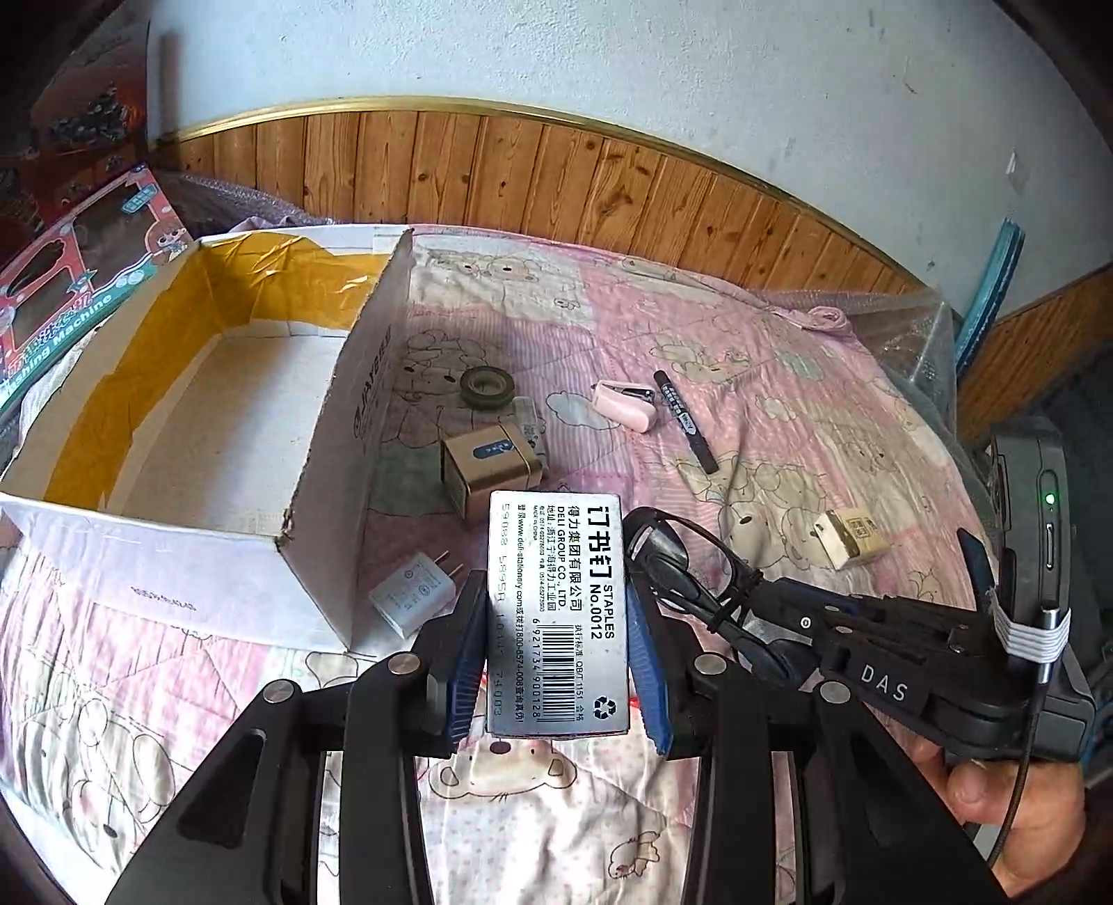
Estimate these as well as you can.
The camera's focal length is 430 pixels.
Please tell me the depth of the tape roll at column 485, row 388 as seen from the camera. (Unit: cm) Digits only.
37.1
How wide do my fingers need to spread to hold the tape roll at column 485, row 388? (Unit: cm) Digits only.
4.7
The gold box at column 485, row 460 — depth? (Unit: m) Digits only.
0.258
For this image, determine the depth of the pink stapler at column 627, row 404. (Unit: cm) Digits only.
36.7
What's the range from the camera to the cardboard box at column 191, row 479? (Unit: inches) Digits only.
9.3
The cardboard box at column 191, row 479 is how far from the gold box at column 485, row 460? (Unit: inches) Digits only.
9.2
